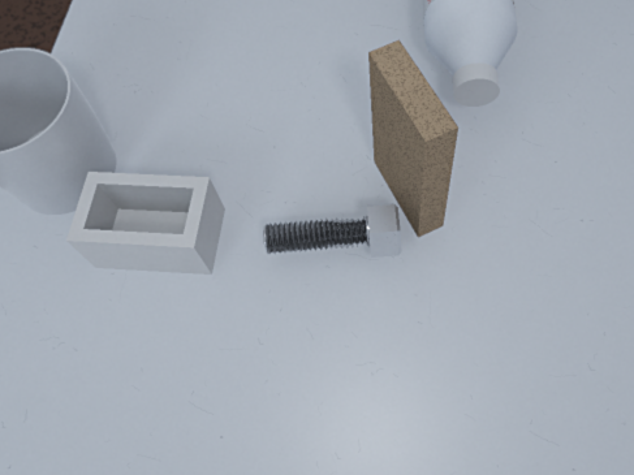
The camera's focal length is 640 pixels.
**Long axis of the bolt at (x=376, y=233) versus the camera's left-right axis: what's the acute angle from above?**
approx. 2°

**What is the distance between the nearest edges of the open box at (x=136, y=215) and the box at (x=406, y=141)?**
approx. 0.105 m

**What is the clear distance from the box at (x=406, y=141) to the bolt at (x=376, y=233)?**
approx. 0.005 m

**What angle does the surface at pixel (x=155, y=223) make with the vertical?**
approx. 90°

